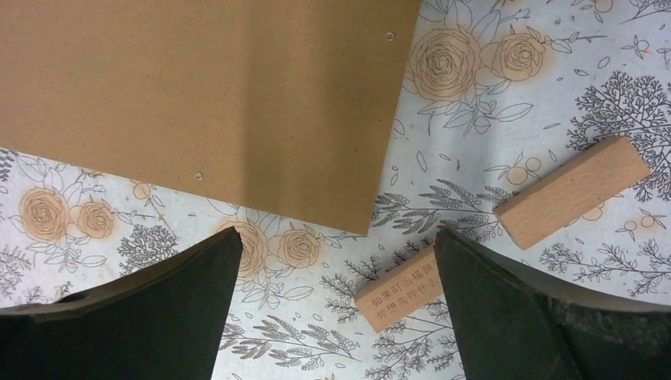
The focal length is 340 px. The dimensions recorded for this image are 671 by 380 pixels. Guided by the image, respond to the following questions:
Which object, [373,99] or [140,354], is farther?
[373,99]

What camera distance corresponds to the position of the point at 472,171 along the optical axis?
202 mm

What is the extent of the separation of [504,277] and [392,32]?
158 millimetres

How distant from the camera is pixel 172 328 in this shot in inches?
3.54

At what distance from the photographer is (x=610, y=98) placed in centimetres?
18.7

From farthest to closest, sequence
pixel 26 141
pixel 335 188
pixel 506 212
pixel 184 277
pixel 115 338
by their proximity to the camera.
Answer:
pixel 26 141, pixel 335 188, pixel 506 212, pixel 184 277, pixel 115 338

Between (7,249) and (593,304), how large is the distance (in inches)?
13.73

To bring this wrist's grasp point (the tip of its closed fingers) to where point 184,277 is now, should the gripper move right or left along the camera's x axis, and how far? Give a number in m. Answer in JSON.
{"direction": "left", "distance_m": 0.043}

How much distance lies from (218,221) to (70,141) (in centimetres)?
11.7

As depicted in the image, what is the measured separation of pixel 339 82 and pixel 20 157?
0.23 meters

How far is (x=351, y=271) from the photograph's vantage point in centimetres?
22.0

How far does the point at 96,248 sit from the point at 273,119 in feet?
0.52

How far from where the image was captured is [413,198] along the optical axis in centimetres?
20.9

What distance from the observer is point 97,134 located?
228 millimetres

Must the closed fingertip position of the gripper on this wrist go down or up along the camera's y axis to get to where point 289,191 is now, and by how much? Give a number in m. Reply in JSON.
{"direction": "up", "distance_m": 0.020}

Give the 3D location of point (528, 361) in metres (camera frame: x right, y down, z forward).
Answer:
(0.043, 0.038, 0.076)

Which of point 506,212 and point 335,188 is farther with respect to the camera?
point 335,188

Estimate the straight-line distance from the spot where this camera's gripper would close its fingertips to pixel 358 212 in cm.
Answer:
6.5

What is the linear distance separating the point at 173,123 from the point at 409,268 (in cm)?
17.5

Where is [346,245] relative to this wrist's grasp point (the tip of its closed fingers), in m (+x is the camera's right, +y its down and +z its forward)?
(0.006, 0.014, 0.068)

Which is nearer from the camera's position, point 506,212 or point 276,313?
point 506,212

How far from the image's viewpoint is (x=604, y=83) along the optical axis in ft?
0.61

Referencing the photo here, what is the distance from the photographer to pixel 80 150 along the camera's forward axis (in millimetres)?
232

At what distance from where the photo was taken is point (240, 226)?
8.87 inches

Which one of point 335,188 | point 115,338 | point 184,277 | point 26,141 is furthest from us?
point 26,141

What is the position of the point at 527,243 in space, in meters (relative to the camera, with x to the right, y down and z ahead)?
(0.105, 0.028, 0.190)

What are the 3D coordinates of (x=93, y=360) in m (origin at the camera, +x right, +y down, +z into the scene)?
(-0.045, 0.031, 0.062)
